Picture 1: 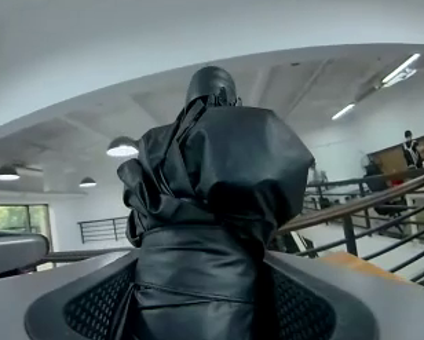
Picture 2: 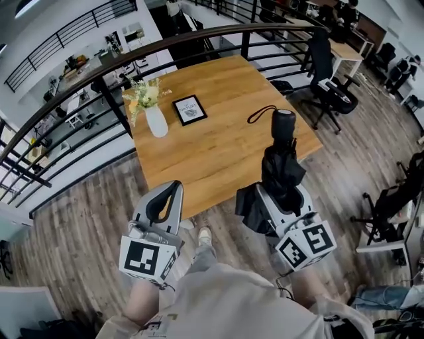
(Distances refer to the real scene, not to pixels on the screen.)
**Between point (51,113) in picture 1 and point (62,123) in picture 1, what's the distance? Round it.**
3.9 m

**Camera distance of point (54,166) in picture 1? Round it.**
5.0 m

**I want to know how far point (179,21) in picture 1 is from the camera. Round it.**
1.5 m

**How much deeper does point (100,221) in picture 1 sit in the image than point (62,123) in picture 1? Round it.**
2.7 m

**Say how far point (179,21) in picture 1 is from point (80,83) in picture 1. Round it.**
1.0 m

